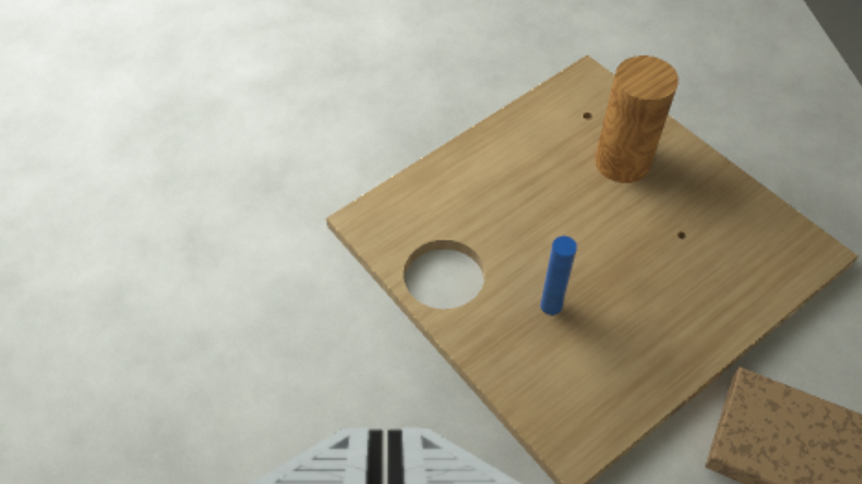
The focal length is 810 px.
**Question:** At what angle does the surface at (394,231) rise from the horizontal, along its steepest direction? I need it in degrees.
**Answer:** 0

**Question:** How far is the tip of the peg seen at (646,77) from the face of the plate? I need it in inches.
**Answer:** 2.7

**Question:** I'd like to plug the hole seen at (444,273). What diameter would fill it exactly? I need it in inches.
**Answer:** 1.8

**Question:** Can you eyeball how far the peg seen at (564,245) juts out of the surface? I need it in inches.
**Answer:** 2.3

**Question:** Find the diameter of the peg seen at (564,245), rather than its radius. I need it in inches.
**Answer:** 0.5

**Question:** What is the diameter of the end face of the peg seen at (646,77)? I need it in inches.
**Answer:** 1.3

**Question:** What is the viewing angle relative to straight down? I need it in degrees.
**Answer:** 34

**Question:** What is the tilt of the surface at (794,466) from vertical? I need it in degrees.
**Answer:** 90

